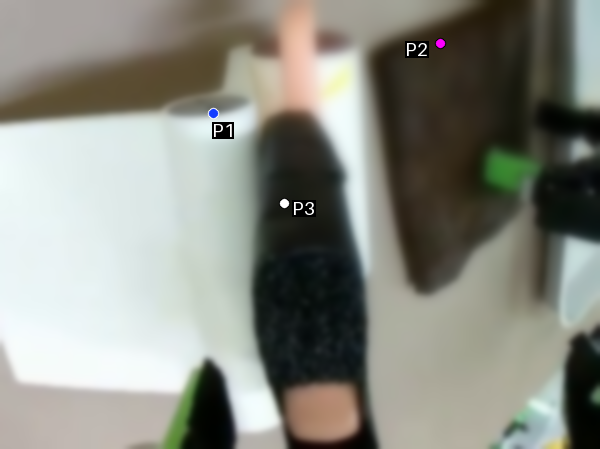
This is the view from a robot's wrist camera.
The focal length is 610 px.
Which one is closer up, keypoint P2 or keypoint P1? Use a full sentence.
Between keypoint P2 and keypoint P1, the one more in the foreground is keypoint P1.
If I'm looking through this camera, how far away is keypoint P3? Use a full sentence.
Keypoint P3 lies at roughly 119 mm from the camera.
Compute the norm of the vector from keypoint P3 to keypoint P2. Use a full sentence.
The estimated distance from keypoint P2 to keypoint P3 is 254 mm.
